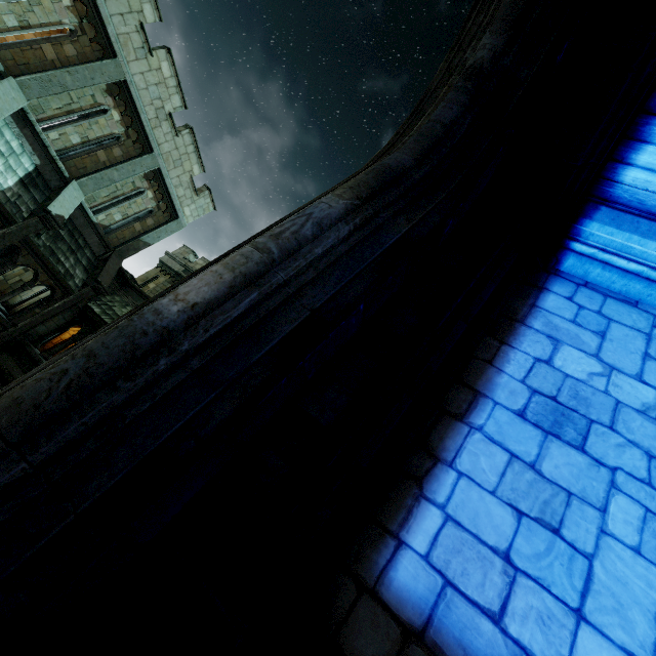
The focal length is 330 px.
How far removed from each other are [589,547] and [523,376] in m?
1.27

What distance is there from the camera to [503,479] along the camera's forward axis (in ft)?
7.80

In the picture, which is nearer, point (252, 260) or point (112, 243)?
point (252, 260)

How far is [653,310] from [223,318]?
4.40m

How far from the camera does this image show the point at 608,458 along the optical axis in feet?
8.08

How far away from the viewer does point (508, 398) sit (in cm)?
278

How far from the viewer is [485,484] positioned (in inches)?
92.7

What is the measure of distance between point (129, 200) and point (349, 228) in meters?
16.6

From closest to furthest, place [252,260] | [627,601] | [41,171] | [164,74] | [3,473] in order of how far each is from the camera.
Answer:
[3,473] → [252,260] → [627,601] → [41,171] → [164,74]

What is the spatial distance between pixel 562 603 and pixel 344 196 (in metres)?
2.63

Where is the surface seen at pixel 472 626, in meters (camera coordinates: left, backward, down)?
(-0.82, -1.87, 1.70)

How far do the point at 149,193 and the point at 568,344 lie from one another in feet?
56.3

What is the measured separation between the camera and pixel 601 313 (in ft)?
11.2

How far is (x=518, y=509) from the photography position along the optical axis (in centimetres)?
224

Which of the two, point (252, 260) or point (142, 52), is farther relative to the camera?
point (142, 52)

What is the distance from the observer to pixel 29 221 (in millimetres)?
10984

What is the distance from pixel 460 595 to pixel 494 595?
0.67 feet

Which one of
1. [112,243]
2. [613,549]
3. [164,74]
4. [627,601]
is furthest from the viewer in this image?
[112,243]

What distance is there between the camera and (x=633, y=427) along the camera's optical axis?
2.61 metres

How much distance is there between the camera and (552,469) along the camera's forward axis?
241 centimetres

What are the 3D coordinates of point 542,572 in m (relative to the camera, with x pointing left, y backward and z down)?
(-1.33, -2.03, 1.51)

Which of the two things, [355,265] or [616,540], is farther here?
[616,540]

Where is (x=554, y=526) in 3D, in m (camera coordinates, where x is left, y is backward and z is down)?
(-1.50, -2.18, 1.32)
